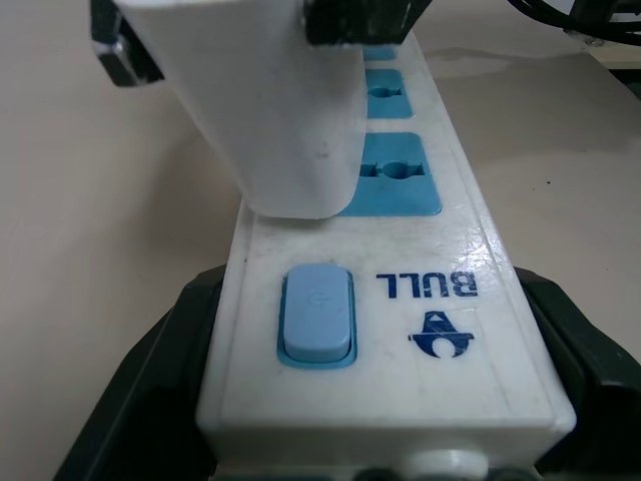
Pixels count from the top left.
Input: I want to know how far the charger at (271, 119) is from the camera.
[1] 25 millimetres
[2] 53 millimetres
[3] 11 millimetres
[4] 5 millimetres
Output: 2
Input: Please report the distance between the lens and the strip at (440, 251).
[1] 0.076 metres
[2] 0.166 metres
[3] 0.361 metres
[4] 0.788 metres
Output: 1
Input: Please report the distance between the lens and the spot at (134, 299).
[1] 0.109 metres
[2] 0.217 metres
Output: 1
